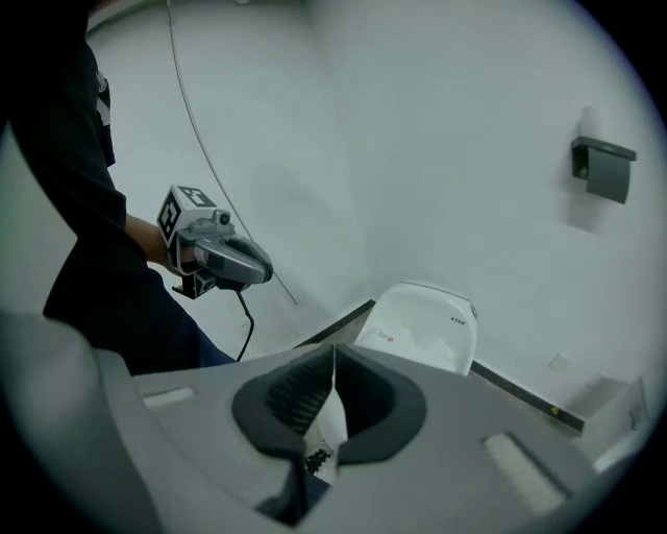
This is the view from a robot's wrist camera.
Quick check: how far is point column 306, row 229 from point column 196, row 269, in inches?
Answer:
29.0 in
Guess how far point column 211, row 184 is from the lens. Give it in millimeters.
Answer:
562 mm
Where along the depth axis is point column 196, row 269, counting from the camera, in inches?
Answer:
7.1 in
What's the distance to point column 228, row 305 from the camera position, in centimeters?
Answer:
74.7 cm
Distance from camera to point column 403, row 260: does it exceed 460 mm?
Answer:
yes
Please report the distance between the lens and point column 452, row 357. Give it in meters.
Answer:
0.421 m
